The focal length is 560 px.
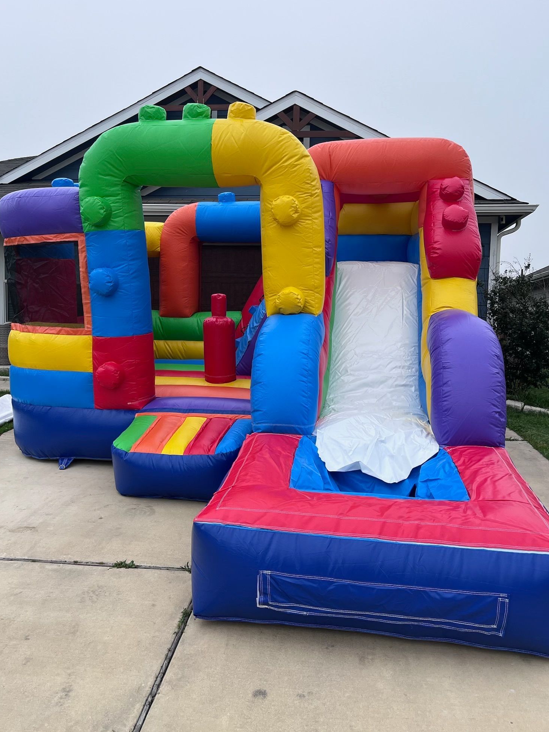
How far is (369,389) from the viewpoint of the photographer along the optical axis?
13.6ft

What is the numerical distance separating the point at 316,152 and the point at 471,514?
313cm

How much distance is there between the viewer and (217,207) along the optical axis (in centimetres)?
637

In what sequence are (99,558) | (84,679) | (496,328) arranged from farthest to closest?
1. (496,328)
2. (99,558)
3. (84,679)

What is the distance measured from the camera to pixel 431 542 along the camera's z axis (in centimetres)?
222

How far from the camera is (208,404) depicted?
425cm

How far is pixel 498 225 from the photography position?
8.01m

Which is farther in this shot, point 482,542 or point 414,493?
point 414,493

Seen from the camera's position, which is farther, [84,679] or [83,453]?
[83,453]

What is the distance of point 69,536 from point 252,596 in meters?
1.41

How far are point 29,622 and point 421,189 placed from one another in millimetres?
3969

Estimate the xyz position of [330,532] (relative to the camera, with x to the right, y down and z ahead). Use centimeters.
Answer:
(23, 68, 229)

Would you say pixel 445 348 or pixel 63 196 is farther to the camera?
pixel 63 196

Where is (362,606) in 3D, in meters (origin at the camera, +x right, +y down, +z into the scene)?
(0.35, 0.96, 2.23)

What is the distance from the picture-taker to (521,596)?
211 centimetres

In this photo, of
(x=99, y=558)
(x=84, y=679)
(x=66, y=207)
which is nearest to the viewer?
(x=84, y=679)

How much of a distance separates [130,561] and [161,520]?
53 centimetres

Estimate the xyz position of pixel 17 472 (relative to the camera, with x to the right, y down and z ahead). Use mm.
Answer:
(-1948, 810, 4255)

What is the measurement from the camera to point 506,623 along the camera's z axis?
7.03 ft

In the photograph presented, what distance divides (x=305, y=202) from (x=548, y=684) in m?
3.04

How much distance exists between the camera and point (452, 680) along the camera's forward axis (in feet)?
6.94

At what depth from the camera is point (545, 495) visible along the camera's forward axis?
3.86 meters

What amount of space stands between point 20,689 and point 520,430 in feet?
16.2
